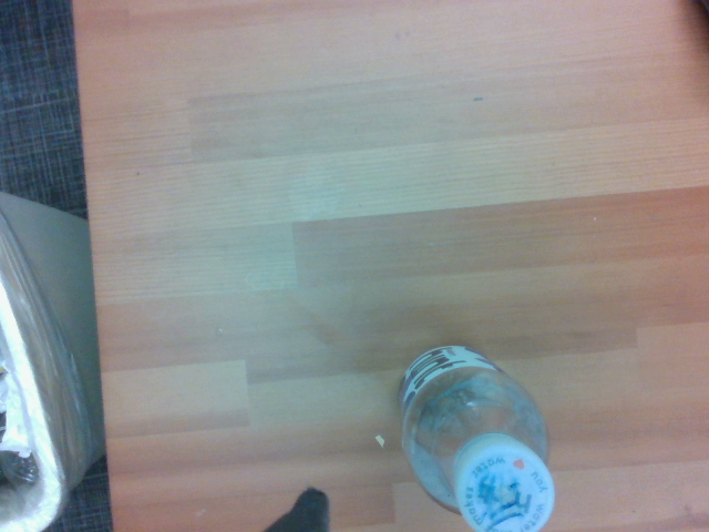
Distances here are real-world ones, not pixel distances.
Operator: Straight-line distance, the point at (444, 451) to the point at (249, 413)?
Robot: The point at (249, 413) lies at a distance from the point at (444, 451) of about 7.2 in.
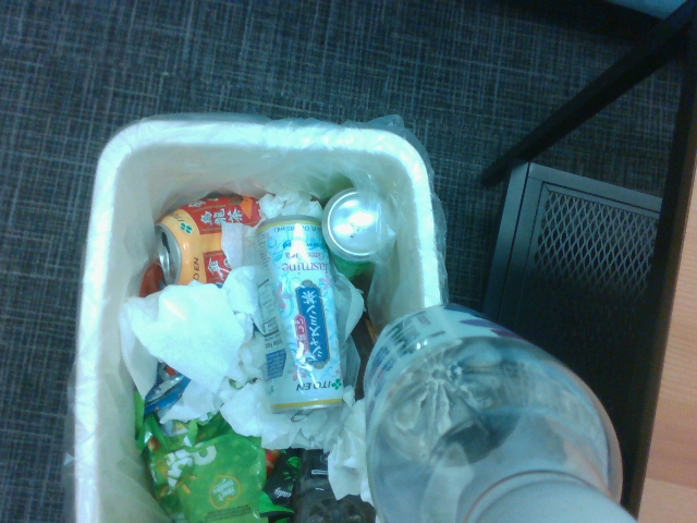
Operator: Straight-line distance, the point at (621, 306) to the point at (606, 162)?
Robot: The point at (606, 162) lies at a distance from the point at (621, 306) of about 7.8 in.
